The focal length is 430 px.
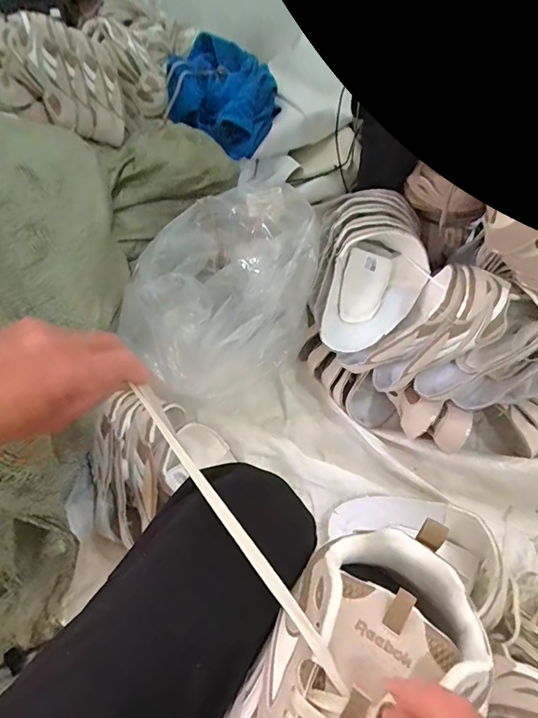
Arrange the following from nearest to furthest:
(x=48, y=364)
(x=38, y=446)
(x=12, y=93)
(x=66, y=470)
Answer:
(x=48, y=364) → (x=38, y=446) → (x=66, y=470) → (x=12, y=93)

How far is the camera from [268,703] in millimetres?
244

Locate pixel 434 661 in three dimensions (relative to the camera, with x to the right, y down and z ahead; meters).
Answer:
(0.096, 0.174, 0.245)

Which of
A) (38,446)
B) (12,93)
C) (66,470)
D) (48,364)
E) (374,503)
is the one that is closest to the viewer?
(48,364)

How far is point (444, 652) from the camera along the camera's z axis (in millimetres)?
249

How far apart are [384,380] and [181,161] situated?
2.080ft

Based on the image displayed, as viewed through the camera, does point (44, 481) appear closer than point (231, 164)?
Yes

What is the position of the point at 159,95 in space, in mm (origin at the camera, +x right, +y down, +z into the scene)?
(-289, -696, 1126)

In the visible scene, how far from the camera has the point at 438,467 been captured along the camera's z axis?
698 millimetres

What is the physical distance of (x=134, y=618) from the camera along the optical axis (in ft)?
0.877

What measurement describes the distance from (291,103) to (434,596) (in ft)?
4.114

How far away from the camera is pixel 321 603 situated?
25.0cm

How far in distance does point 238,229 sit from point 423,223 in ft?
1.166

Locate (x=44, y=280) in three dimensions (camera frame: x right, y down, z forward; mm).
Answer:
(-283, -99, 537)

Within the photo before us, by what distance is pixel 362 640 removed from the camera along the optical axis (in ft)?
0.810

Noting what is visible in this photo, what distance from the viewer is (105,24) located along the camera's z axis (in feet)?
3.305

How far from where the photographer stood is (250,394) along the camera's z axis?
2.765 feet

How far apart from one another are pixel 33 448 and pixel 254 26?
1.443 meters

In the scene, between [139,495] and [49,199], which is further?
[139,495]

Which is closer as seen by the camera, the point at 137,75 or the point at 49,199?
the point at 49,199

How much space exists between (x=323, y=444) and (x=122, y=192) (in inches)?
26.86

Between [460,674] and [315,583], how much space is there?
87 mm

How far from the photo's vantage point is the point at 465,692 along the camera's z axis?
0.227 metres
